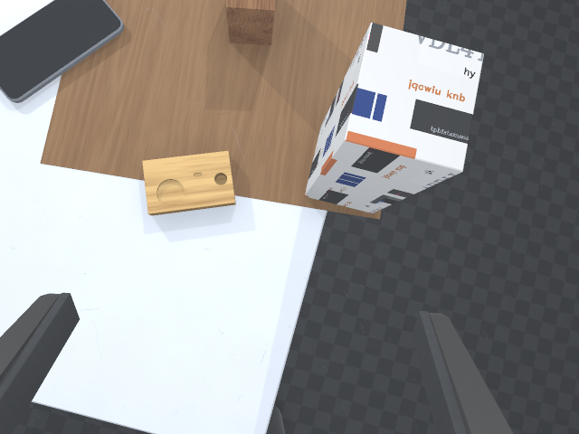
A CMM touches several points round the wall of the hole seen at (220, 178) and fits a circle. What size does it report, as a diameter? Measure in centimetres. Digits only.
1.4
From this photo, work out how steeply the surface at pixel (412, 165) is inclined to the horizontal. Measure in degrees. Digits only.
90
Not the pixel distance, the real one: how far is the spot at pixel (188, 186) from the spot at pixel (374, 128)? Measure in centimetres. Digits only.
25.0
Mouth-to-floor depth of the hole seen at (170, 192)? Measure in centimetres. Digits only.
0.3
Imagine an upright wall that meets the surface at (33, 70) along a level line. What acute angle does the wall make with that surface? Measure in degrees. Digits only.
90
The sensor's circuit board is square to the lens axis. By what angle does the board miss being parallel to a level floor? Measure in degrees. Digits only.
9
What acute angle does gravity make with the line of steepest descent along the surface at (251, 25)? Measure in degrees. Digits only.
0
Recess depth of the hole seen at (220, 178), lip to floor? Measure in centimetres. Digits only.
1.3
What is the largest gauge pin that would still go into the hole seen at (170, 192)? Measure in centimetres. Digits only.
3.0
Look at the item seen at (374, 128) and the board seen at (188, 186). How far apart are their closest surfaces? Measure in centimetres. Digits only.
8.0
